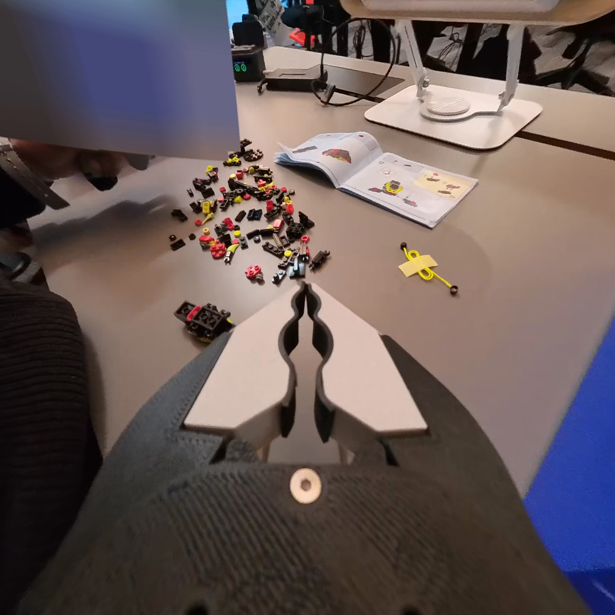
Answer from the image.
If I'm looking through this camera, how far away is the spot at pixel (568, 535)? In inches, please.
5.3 inches
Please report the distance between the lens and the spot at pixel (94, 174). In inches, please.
12.9 inches
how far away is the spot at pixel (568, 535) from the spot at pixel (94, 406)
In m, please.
0.322 meters
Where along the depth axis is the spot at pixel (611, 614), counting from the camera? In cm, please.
8.2 centimeters
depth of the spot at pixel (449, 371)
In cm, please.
19.1 centimeters
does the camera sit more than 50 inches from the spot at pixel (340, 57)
no
